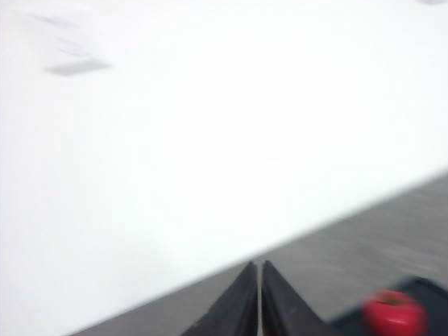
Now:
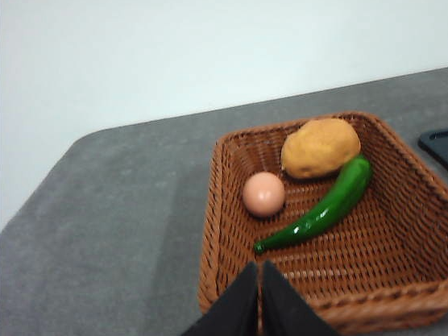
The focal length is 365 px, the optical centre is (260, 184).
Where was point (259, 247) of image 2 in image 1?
out of view
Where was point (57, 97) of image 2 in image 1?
out of view
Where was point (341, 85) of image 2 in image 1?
[224, 264]
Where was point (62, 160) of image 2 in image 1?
out of view
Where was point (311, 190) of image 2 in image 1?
out of view
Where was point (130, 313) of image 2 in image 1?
out of view
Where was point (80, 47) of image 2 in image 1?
out of view
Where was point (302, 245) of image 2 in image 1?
out of view
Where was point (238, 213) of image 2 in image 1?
out of view
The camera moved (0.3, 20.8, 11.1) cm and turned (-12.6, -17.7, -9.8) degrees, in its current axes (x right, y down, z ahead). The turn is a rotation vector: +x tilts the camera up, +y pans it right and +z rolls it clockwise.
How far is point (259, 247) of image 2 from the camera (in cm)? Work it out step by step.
Match in image 1: out of view, so can't triangulate
Depth ≈ 32.5 cm
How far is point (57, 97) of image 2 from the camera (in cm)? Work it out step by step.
Match in image 1: out of view, so can't triangulate
Depth ≈ 68.7 cm
